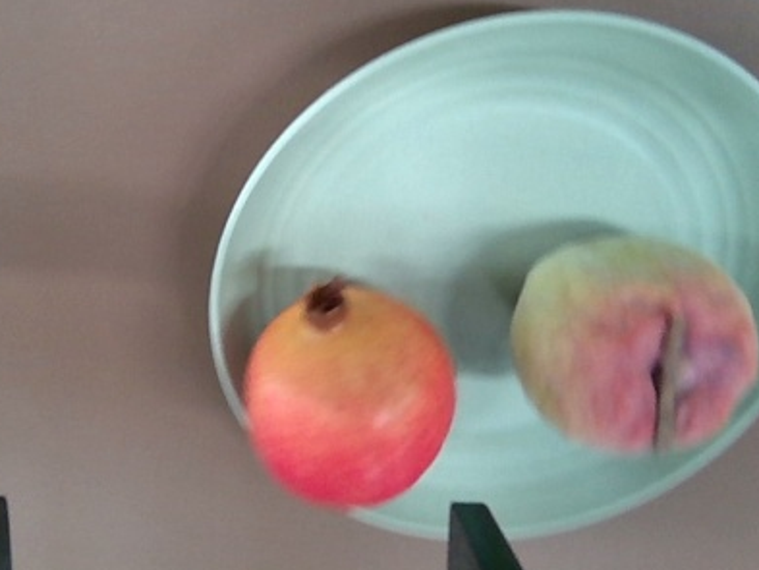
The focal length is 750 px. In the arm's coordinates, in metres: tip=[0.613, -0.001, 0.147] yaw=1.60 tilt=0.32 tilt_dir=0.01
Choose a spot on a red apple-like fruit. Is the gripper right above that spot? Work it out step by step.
Red apple-like fruit: at (348, 395)
Going straight down, the gripper lands at: (254, 257)
Offset right in the image ≈ 0.030 m
Offset up in the image ≈ -0.018 m
Image right, in the arm's axes = (cos(yaw), sin(yaw)) = (cos(1.60), sin(1.60)) = (-0.029, 1.000)
Image up, in the arm's axes = (-sin(yaw), cos(yaw)) = (-1.000, -0.029)
Move = offset right * image right + offset up * image up = 0.030 * (-0.029, 1.000) + (-0.018) * (-1.000, -0.029) = (0.017, 0.031) m
Target = tip + move = (0.613, -0.001) + (0.017, 0.031) = (0.630, 0.030) m
Distance to move = sqrt(0.017^2 + 0.031^2) = 0.035 m
Lined up (within 0.02 m)? 0.035 >= 0.02, so no
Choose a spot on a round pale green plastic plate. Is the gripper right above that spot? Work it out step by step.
Round pale green plastic plate: at (474, 149)
Going straight down, the gripper lands at: (254, 257)
Offset right in the image ≈ 0.081 m
Offset up in the image ≈ 0.039 m
Image right, in the arm's axes = (cos(yaw), sin(yaw)) = (cos(1.60), sin(1.60)) = (-0.029, 1.000)
Image up, in the arm's axes = (-sin(yaw), cos(yaw)) = (-1.000, -0.029)
Move = offset right * image right + offset up * image up = 0.081 * (-0.029, 1.000) + 0.039 * (-1.000, -0.029) = (-0.041, 0.080) m
Target = tip + move = (0.613, -0.001) + (-0.041, 0.080) = (0.572, 0.079) m
Distance to move = sqrt((-0.041)^2 + 0.080^2) = 0.090 m
Lined up (within 0.02 m)? 0.090 >= 0.02, so no
